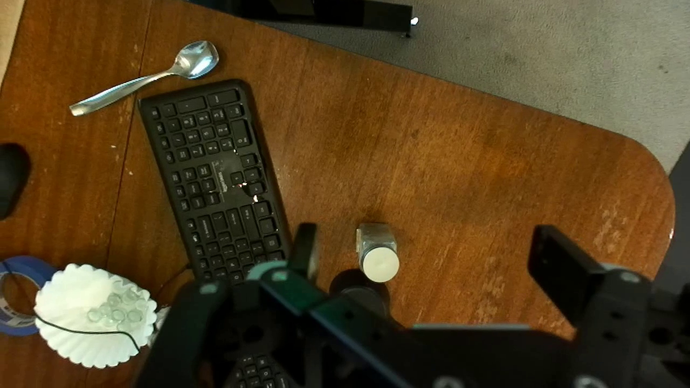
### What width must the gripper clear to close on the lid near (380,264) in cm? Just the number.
4.3

